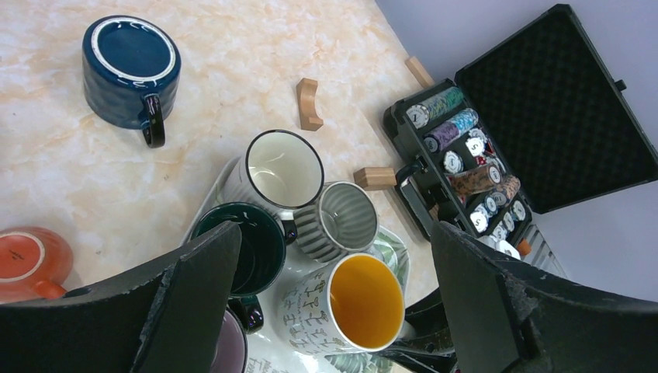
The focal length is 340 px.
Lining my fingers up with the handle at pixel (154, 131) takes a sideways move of 19 centimeters left.
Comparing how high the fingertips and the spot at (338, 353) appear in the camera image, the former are higher.
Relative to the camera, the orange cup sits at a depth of 26 centimeters.
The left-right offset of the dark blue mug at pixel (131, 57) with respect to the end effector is 19 centimeters left.
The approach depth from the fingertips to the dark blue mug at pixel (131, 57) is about 22 centimeters.
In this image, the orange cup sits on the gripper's left.
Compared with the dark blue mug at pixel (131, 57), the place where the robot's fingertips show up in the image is lower.
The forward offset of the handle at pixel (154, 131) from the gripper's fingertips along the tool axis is 18 centimeters.
